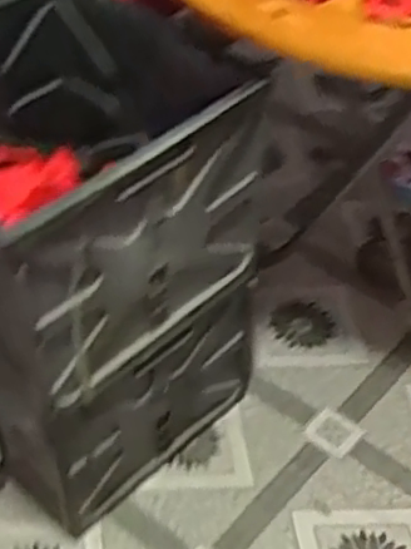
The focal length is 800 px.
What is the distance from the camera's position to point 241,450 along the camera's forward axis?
1395 mm

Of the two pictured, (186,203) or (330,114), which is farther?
(330,114)

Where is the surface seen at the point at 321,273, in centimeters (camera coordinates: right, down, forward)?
(24.0, 0.2, 167.6)

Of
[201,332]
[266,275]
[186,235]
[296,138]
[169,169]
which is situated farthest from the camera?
[296,138]

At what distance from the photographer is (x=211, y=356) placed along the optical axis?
130.7cm

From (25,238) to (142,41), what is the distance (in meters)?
0.470

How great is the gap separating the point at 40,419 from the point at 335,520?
21.44 inches

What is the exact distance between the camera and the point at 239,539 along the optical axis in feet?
4.162

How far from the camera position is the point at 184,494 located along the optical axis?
130.4 cm

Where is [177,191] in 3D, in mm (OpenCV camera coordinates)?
(-35, -99, 1016)

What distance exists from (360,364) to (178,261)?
58.3cm

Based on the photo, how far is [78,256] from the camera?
0.923 metres

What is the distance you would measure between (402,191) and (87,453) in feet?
3.377

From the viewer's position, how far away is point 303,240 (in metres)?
1.647

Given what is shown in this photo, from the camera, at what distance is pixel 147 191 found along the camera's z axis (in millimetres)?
961

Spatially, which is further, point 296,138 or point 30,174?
point 296,138

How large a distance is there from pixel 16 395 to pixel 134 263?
0.829 feet

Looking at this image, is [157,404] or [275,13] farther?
[157,404]

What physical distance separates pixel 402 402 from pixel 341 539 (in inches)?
12.55

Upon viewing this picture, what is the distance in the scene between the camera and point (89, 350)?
1038 mm

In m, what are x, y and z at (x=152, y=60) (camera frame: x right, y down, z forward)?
(-0.078, -0.306, 1.236)

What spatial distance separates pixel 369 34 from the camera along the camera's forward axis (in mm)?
993

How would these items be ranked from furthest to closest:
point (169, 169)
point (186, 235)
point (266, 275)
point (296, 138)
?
point (296, 138) → point (266, 275) → point (186, 235) → point (169, 169)
